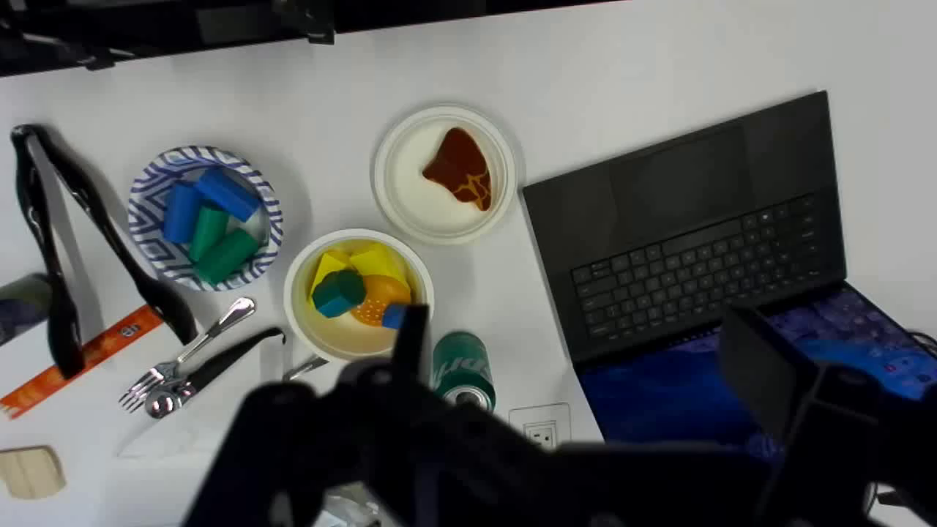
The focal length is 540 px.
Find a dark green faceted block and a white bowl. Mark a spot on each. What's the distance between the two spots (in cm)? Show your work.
Dark green faceted block: pixel (338, 293), depth: about 54.6 cm
White bowl: pixel (315, 337), depth: about 58.5 cm
Offset in the image plane: about 6.2 cm
Depth offset = 58.5 - 54.6 = 3.9 cm
Distance = sqrt(offset in the image plane^2 + depth offset^2) = sqrt(6.2^2 + 3.9^2) = 7.3 cm
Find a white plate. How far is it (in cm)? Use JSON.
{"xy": [410, 193], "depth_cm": 59.3}
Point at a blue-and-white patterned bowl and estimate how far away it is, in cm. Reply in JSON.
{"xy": [150, 176], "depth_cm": 52.6}
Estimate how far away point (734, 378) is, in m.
0.150
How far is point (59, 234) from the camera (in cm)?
57.6
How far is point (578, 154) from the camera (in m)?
0.597
